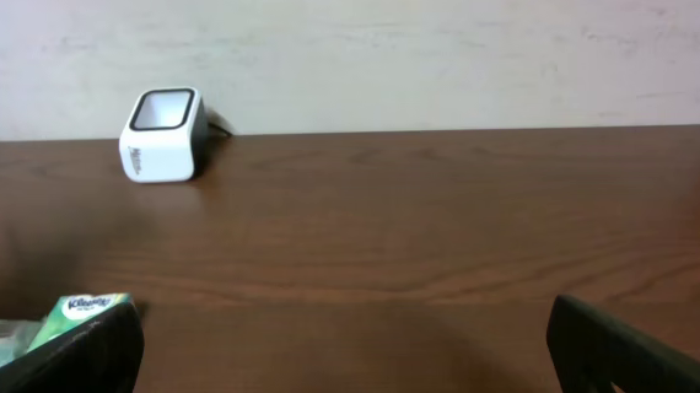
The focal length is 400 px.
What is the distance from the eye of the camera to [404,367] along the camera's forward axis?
268 mm

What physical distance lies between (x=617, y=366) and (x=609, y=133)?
602 mm

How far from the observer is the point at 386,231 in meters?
0.40

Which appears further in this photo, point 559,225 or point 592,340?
point 559,225

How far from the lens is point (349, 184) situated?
47.4 cm

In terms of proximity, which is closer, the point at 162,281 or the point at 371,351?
the point at 371,351

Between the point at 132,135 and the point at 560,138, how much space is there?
1.848 ft

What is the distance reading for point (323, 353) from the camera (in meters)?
0.28

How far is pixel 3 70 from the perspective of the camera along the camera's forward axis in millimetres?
558

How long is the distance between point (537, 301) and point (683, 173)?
1.016 feet

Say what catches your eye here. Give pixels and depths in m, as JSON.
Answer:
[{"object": "white wall", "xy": [441, 35], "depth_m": 0.525}, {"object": "white scanner", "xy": [165, 135], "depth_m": 0.461}]

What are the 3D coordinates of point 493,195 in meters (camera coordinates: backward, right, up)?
(-0.443, 0.157, 0.001)

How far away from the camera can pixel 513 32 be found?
1.715 feet

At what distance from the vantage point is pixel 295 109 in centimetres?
58.4

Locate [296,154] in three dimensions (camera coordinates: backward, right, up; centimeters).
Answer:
(-54.7, -7.4, 5.8)

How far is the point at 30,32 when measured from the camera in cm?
53.0

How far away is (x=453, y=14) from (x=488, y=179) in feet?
0.72

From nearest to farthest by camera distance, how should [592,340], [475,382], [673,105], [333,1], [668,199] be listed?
[592,340], [475,382], [668,199], [333,1], [673,105]
